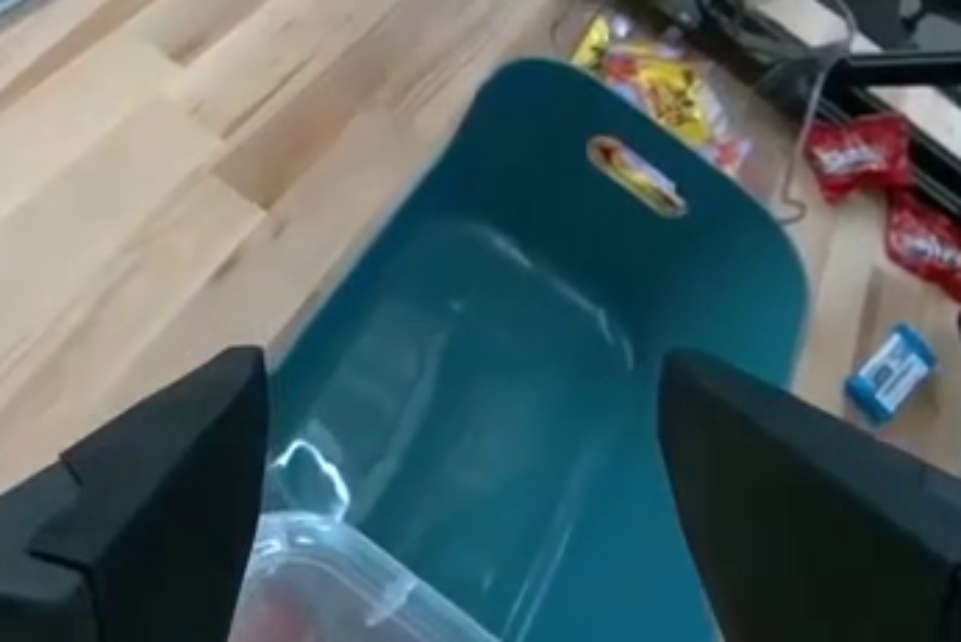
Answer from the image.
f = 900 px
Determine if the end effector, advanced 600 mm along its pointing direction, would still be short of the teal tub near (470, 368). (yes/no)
No.

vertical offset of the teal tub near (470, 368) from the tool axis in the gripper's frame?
173 mm down.

